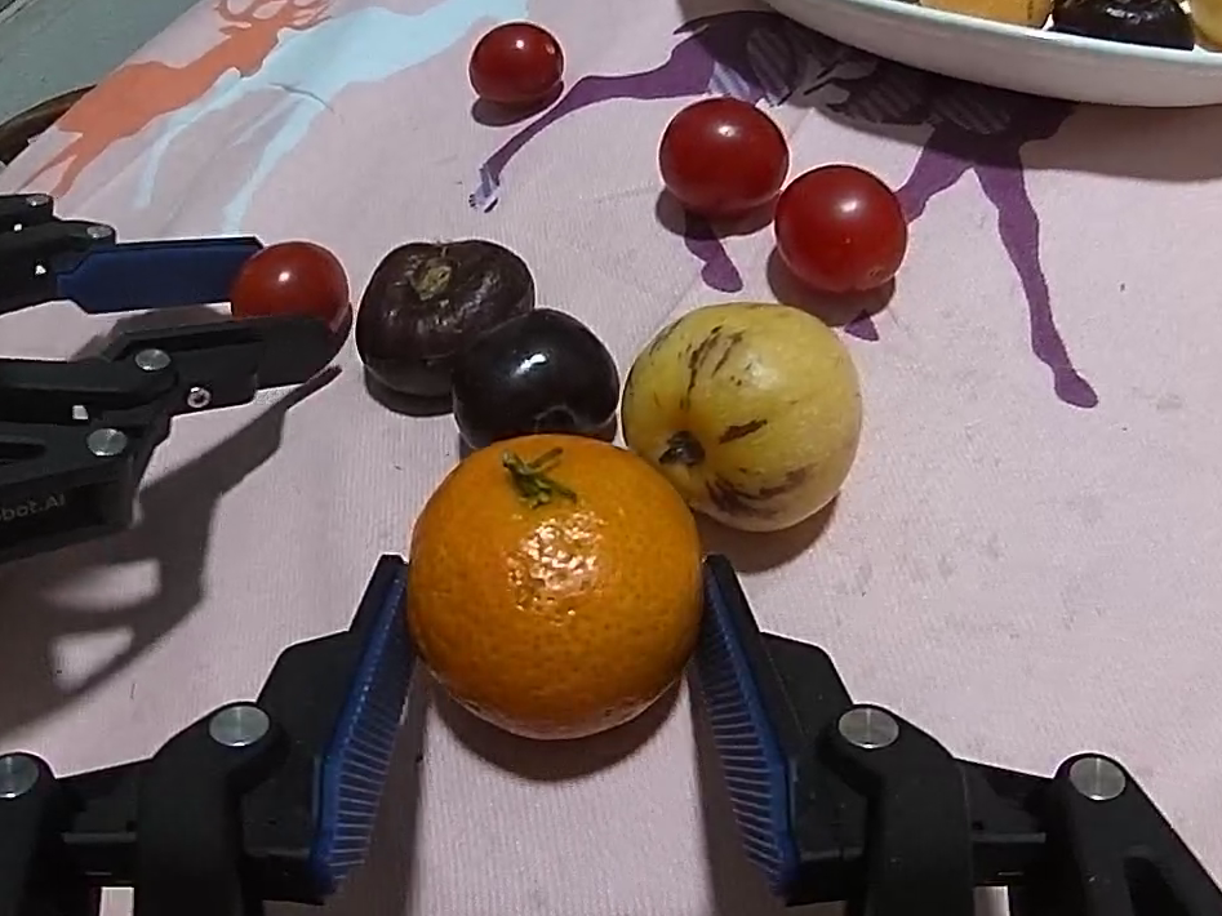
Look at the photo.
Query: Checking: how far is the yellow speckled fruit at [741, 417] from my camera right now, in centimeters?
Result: roughly 11.8 centimeters
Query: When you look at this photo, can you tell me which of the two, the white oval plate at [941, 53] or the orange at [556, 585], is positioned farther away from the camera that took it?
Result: the white oval plate
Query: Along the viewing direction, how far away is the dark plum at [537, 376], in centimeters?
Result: roughly 14.9 centimeters
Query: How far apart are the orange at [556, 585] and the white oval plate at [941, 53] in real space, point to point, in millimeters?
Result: roughly 171 millimeters
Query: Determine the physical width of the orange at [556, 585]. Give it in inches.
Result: roughly 1.6 inches
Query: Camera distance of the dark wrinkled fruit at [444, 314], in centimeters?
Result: roughly 17.1 centimeters
